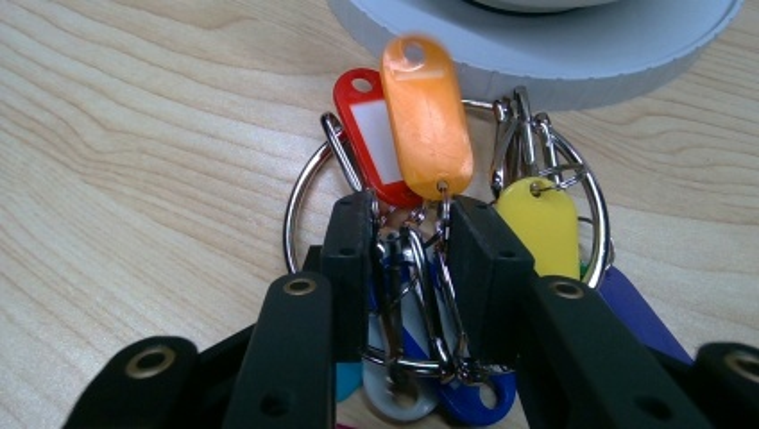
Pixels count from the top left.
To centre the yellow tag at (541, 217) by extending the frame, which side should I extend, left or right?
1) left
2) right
2
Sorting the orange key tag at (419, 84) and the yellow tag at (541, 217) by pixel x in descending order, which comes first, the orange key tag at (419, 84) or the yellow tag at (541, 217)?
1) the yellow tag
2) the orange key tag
1
